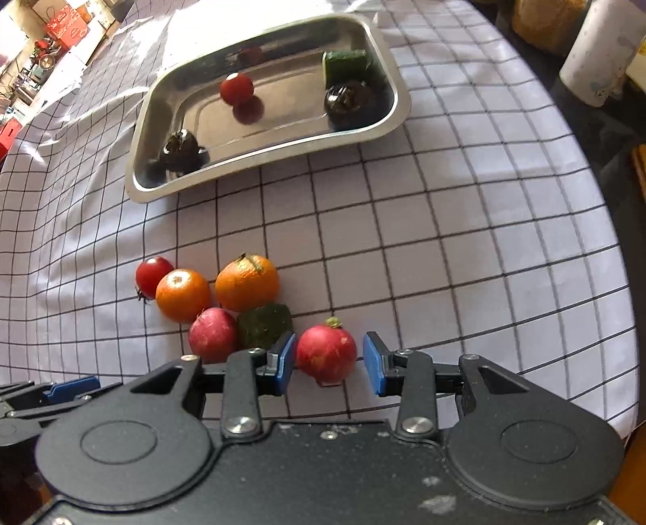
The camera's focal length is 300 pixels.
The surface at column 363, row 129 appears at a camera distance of 19.3 centimeters.
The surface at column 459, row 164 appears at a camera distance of 21.1 centimeters.
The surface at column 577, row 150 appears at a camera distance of 19.0 centimeters.
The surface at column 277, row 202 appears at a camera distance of 22.7 centimeters.
